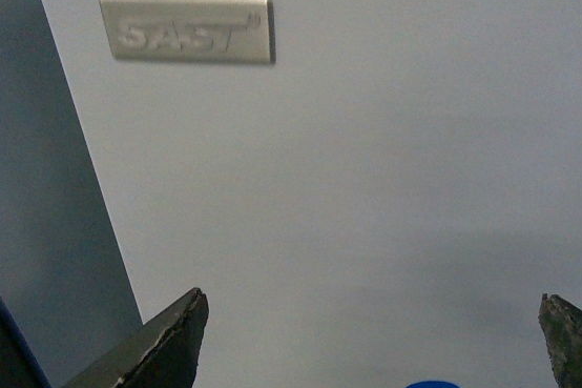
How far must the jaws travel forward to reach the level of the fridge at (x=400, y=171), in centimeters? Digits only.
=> 11.6
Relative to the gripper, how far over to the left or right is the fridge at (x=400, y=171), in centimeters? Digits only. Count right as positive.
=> 2.4
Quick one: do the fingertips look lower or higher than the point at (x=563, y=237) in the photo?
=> Lower.
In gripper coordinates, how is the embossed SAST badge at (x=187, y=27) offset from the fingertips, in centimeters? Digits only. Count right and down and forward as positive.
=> (-7.6, -5.0, 12.9)
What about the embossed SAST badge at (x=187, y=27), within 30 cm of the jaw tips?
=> Yes.
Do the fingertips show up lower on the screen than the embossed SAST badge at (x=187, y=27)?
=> Yes.
